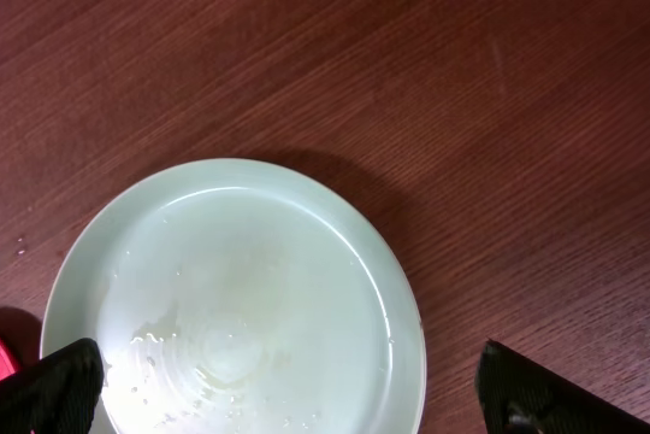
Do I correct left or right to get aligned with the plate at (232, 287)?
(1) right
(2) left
(2) left

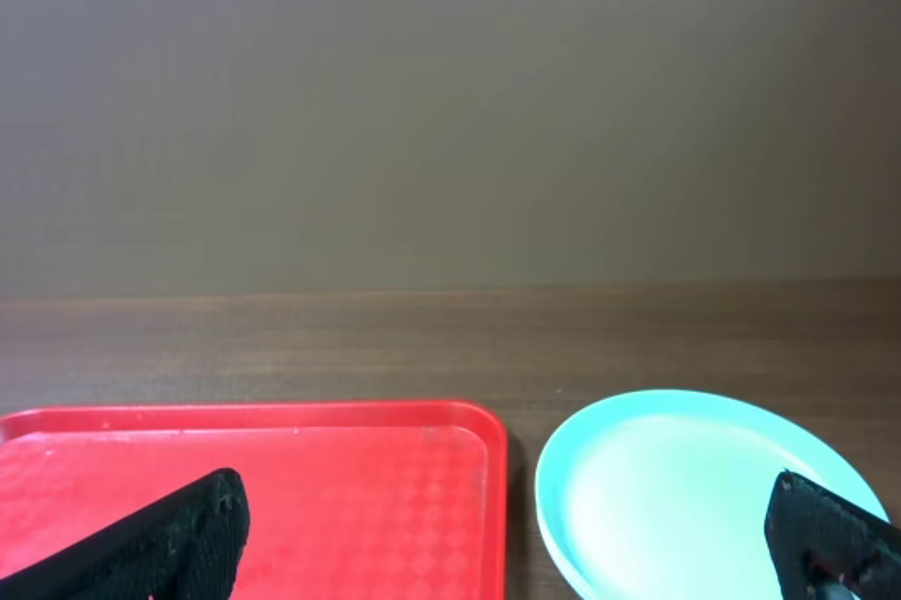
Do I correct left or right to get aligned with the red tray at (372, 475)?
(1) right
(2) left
(2) left

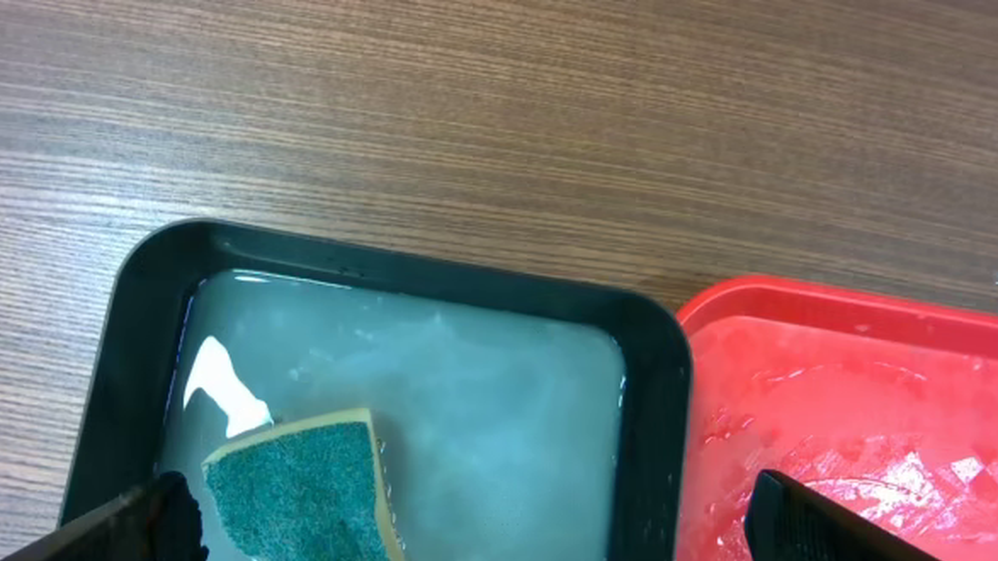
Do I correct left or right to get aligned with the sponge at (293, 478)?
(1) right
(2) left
(2) left

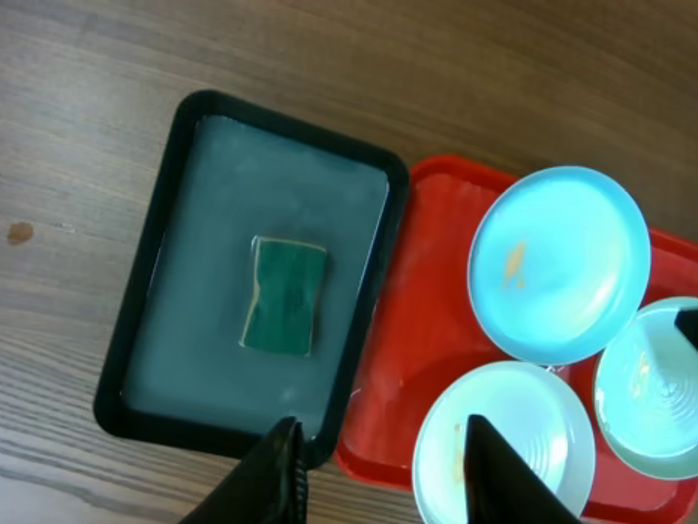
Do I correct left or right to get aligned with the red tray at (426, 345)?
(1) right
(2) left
(1) right

